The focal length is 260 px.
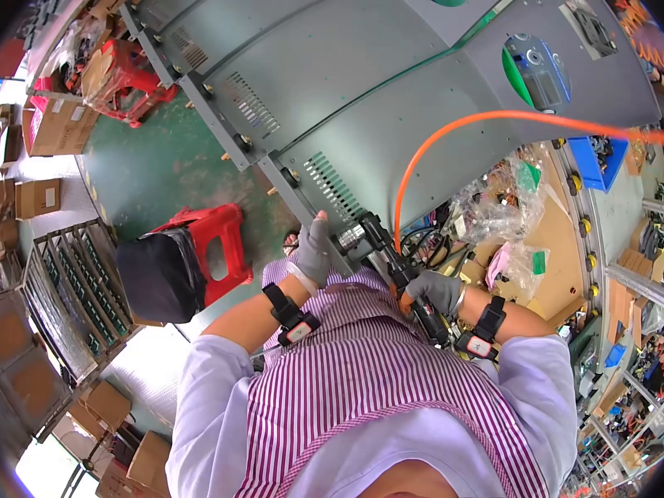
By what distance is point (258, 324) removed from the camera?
0.331m

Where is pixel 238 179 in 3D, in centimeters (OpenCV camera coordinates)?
(-46.1, -33.9, 116.9)

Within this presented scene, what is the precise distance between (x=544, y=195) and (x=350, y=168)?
0.504 metres

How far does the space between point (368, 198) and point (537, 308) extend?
2.157 ft

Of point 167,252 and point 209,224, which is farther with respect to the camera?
point 209,224

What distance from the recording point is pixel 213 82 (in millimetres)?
377

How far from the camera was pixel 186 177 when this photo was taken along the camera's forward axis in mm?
1187

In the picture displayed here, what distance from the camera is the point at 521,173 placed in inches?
16.90

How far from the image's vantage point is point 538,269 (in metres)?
0.516

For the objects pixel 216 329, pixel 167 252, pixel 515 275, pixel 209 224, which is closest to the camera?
pixel 216 329

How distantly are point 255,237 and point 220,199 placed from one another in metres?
0.271

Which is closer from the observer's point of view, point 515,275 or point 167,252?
point 515,275

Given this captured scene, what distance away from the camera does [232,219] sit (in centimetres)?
107.8

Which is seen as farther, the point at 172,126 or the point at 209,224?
the point at 172,126

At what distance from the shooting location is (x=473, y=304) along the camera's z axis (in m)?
0.334

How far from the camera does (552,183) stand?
1.632ft

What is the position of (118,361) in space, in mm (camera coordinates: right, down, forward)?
(-1872, 991, 1474)

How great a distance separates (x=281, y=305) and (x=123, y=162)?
4.972 feet

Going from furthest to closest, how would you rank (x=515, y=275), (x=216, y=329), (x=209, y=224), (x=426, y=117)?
(x=209, y=224), (x=515, y=275), (x=426, y=117), (x=216, y=329)

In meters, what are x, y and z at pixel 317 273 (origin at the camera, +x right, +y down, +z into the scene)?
(-0.020, 0.035, 0.370)

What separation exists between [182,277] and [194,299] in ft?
0.316

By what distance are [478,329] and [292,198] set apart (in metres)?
0.353

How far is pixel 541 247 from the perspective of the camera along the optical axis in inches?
21.16
